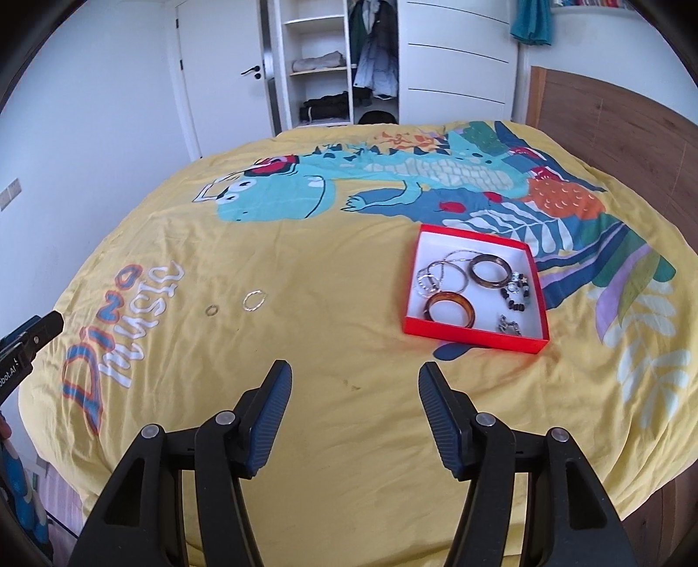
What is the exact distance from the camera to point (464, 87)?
1.132 metres

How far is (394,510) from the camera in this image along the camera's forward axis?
0.667ft

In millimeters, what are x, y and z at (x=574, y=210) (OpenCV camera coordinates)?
(535, -212, 467)

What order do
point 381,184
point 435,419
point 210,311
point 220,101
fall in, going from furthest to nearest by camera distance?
point 220,101, point 381,184, point 210,311, point 435,419

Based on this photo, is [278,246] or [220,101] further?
[220,101]

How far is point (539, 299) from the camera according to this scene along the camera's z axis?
33.8 centimetres

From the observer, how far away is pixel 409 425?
0.266 m

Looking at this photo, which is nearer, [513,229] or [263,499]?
[263,499]

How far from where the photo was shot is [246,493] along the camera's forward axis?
0.215 meters

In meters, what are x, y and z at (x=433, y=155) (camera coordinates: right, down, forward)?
(0.265, -0.481, 0.791)

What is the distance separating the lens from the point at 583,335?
11.92 inches

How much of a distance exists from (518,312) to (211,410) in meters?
0.451

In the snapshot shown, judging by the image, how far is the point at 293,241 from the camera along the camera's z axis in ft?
1.622

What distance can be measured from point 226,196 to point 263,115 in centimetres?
148.3

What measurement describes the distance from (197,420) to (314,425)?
0.151 metres

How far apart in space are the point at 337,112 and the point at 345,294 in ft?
5.105

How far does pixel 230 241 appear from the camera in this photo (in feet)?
1.685

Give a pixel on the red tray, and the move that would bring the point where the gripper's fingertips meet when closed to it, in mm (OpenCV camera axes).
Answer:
(474,335), offset (150, 11, 186)
